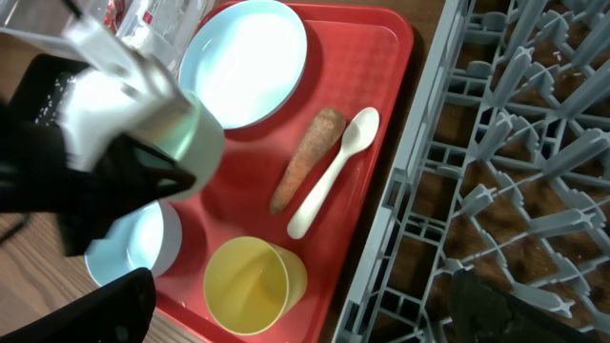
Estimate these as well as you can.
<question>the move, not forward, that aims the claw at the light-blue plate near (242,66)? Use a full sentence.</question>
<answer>Relative to where the gripper currently aims, the light-blue plate near (242,66) lies 82 millimeters to the left and 27 millimeters up.</answer>
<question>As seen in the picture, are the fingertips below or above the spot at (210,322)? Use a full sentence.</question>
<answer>The fingertips appear above the spot at (210,322) in the picture.</answer>
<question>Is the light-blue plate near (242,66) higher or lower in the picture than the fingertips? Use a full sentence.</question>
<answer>The light-blue plate near (242,66) is higher in the picture.</answer>
